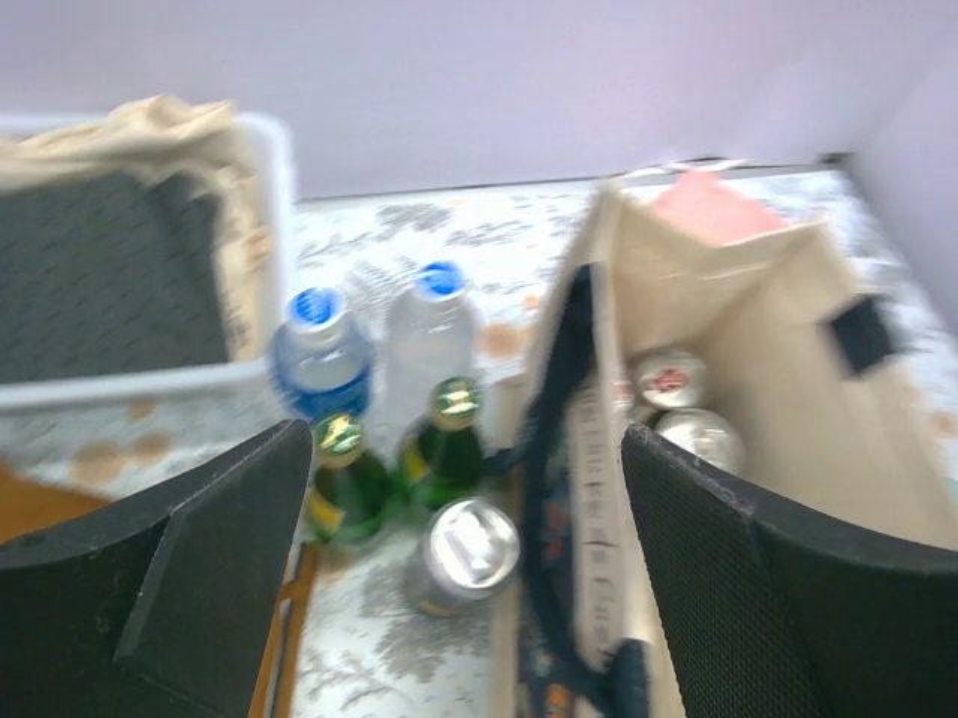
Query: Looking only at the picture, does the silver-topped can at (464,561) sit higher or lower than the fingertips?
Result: lower
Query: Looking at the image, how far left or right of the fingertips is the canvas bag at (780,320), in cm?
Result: right by 19.3 cm
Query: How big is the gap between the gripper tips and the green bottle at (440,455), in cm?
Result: 22.0 cm
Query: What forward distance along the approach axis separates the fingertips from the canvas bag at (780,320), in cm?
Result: 16.9 cm
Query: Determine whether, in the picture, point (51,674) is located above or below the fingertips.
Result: below
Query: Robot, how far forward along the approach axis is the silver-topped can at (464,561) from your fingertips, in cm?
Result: 4.2 cm
